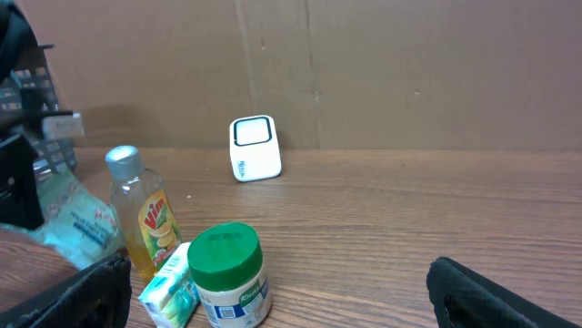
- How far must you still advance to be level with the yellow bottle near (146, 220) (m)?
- 0.183 meters
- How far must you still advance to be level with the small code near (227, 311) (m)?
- 0.111 meters
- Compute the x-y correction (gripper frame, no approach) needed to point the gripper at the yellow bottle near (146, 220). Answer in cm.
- left by 15.0 centimeters / down by 11.2 centimeters
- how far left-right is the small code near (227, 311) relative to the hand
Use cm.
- left by 5.5 centimeters
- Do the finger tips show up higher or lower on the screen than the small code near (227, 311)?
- higher
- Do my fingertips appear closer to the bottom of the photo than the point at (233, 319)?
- no
